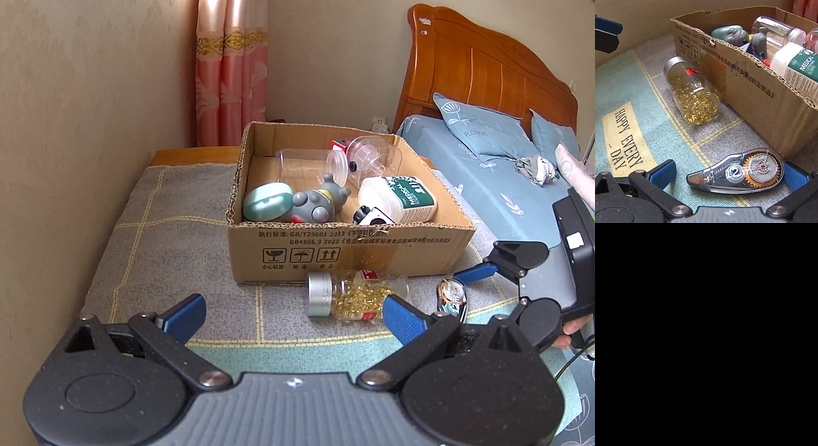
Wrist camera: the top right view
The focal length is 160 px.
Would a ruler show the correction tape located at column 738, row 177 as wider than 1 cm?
Yes.

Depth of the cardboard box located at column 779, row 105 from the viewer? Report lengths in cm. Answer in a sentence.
The cardboard box located at column 779, row 105 lies at roughly 12.1 cm from the camera.

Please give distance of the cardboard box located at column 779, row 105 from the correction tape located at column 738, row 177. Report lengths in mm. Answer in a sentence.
The 3D distance between the cardboard box located at column 779, row 105 and the correction tape located at column 738, row 177 comes to 62 mm.

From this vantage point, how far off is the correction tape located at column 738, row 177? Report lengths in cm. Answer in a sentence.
From the viewpoint of this photo, the correction tape located at column 738, row 177 is 11.8 cm away.

